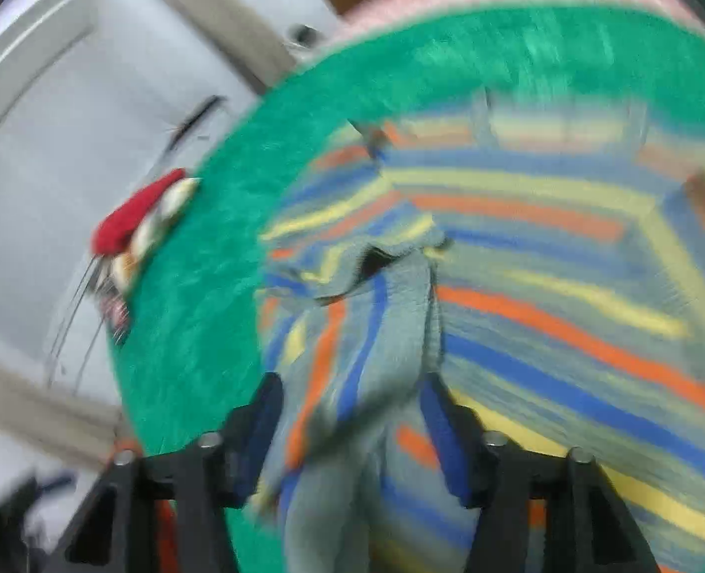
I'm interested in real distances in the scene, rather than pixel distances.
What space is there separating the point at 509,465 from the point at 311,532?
0.283 ft

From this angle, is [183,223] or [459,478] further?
[183,223]

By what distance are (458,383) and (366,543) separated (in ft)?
0.262

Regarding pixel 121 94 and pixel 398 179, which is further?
pixel 121 94

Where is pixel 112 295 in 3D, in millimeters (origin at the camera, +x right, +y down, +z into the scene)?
(-512, 14, 518)

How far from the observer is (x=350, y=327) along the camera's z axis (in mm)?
156

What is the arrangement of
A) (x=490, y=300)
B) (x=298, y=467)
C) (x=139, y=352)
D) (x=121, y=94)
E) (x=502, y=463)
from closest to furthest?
1. (x=502, y=463)
2. (x=298, y=467)
3. (x=490, y=300)
4. (x=139, y=352)
5. (x=121, y=94)

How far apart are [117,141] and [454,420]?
2815 millimetres

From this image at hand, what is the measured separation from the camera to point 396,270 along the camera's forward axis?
17.1cm

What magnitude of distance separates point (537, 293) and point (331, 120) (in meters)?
0.362

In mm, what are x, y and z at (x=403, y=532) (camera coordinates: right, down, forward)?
(21, 98, 94)

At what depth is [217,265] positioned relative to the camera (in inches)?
12.66

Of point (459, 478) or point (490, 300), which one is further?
point (490, 300)

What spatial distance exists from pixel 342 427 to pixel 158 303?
1.233 ft

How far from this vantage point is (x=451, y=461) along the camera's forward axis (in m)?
0.075

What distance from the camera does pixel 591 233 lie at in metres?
0.127

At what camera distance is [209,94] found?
177.7cm

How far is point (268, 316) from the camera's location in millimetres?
212

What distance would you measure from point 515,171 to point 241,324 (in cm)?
23.3

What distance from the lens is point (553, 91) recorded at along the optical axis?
0.652 feet

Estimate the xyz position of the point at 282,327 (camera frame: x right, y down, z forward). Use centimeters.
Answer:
(-4.4, 2.6, 19.3)

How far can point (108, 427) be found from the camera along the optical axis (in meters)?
1.340

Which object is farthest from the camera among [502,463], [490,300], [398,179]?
[398,179]
